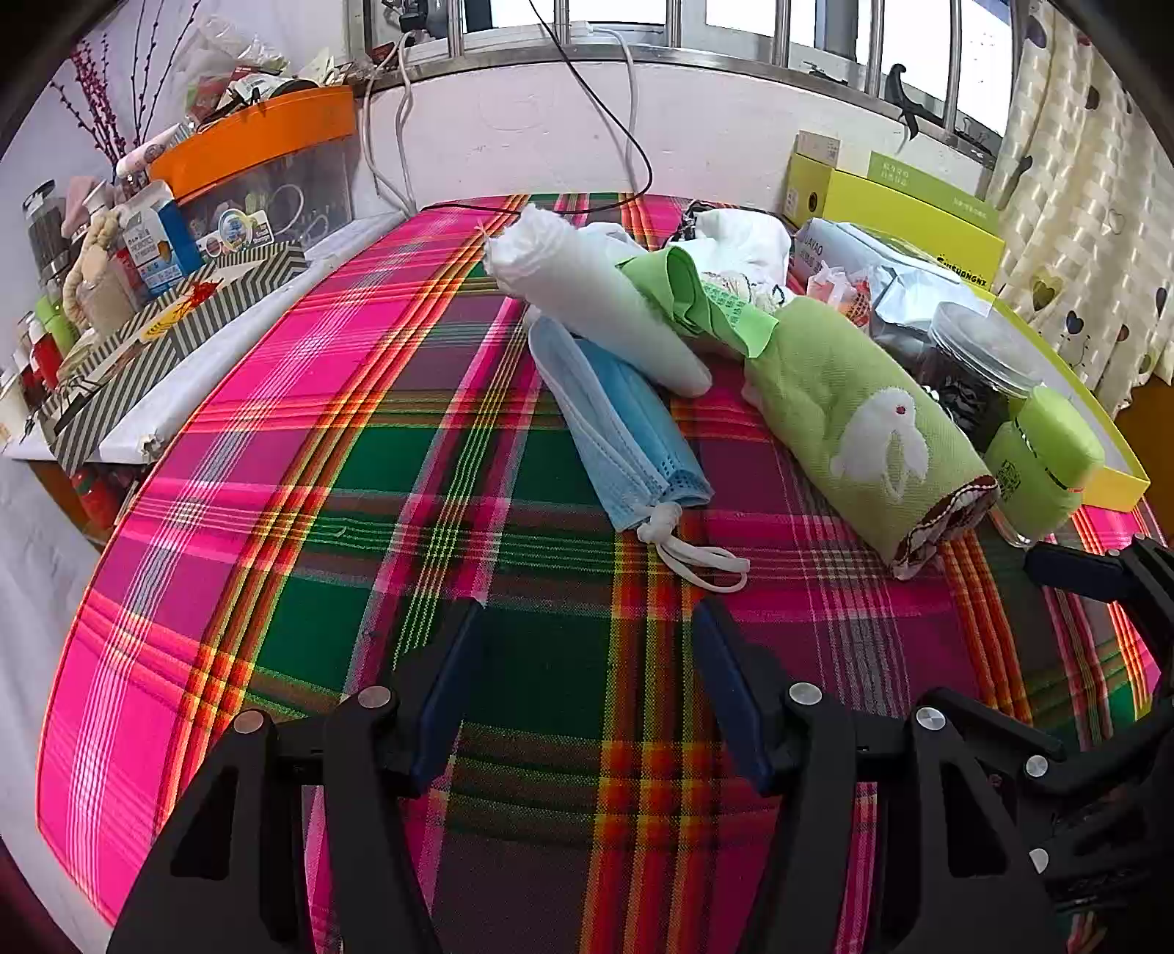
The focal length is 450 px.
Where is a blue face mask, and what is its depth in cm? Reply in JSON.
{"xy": [637, 459], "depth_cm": 13.6}
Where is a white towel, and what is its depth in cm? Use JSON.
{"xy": [544, 263], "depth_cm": 11.8}
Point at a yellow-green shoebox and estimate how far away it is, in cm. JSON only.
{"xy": [829, 194], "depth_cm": 34.5}
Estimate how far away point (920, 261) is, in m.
0.190
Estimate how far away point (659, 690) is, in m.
0.113
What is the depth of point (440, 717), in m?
0.076
